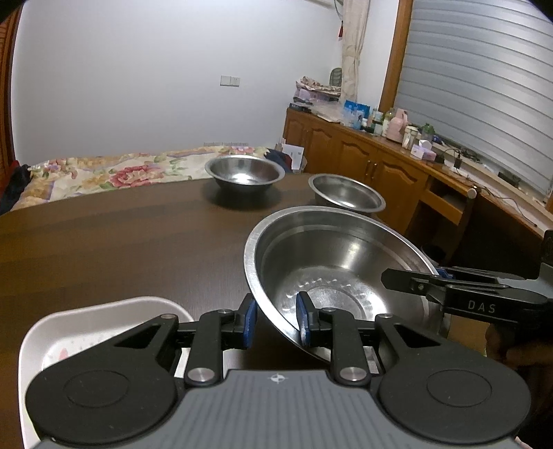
how far the dark wooden table at (x=104, y=249) from the floral quilt at (x=104, y=173)
A rough figure will do.
=> Around 41 inches
How far is the dark wooden table at (x=104, y=249) from where the picture was taken? A rough figure will do.
=> Around 10 inches
What's the depth to the floral quilt at (x=104, y=173)? A rough figure will do.
=> Around 39 inches
How far apart are pixel (x=81, y=160) and pixel (x=465, y=362) in real space, point to point? A rough figure will do.
=> Around 61 inches
Checking: how far is pixel (x=94, y=87) from my camera right now? A rough figure will do.
=> Around 51 inches
Give me the range from the camera to pixel (x=426, y=106). A rough figure will do.
=> Around 57 inches
